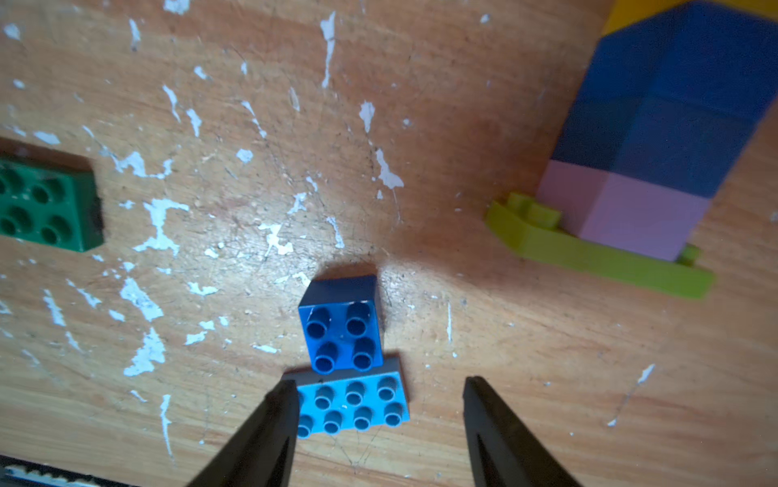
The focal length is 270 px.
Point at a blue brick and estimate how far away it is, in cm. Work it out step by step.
Pixel: (338, 305)
Edge pixels: (303, 329), (378, 322)
Apparent size = √((378 − 303)² + (329 − 322)²) = 75 px
Real size ≈ 3.0 cm
Distance from the camera = focal length × real size ÷ apparent size = 270 × 3.0 ÷ 75 = 10.8 cm
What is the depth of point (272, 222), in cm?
11.9
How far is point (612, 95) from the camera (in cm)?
8.3
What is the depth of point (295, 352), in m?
0.143
